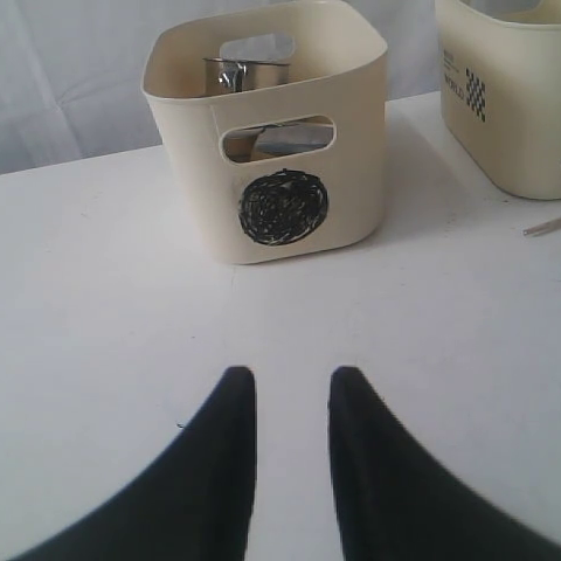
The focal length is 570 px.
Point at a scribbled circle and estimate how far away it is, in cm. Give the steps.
Position in the image: (284, 203)
Edges: (241, 221), (326, 193)
Size in pixels = sqrt((326 - 241)**2 + (221 - 193)**2) = 89 px
True size ~ 6.8 cm
Distance from the camera = focal length * true size / size in pixels = 570 * 6.8 / 89 = 43.6 cm
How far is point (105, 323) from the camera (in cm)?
44.1
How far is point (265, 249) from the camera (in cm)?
46.1
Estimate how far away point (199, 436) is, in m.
0.089
